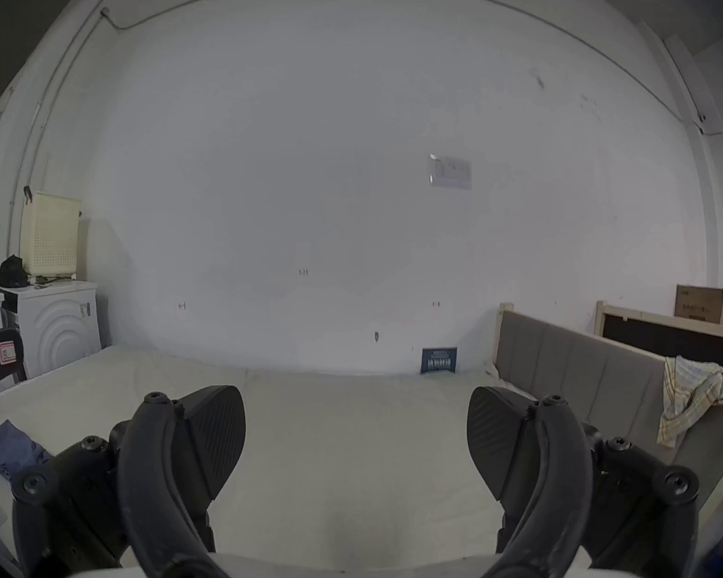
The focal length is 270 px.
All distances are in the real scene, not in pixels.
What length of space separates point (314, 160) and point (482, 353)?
1.255 meters

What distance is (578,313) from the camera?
126.7 centimetres

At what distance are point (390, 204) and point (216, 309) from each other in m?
0.966

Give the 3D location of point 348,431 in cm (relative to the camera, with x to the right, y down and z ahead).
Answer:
(-3.7, 42.7, 72.0)

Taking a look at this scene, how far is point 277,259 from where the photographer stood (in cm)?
115.7

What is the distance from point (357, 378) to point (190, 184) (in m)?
1.258

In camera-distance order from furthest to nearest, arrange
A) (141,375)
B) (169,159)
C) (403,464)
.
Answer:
(169,159) → (141,375) → (403,464)

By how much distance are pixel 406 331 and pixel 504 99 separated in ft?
4.738

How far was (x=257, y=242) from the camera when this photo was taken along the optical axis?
1.146 meters

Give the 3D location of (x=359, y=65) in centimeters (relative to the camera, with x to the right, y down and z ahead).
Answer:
(-0.4, -119.9, 108.4)

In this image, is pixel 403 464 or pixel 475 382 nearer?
pixel 403 464

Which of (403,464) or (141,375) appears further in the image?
(141,375)

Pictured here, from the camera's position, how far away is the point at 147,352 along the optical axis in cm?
106.4

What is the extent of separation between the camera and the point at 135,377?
0.779 meters

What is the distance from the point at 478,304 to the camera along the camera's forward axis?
1223mm

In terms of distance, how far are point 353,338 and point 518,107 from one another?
1.621m

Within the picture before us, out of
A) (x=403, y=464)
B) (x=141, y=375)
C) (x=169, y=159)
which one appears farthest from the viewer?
(x=169, y=159)

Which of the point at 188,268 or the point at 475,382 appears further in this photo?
the point at 188,268

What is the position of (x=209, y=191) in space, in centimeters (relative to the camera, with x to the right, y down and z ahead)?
(-75.5, -47.3, 111.2)

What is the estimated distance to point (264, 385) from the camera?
96.6 centimetres

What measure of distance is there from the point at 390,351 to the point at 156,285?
1262mm

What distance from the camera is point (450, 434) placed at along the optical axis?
687 mm

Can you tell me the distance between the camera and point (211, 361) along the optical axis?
1.173 meters
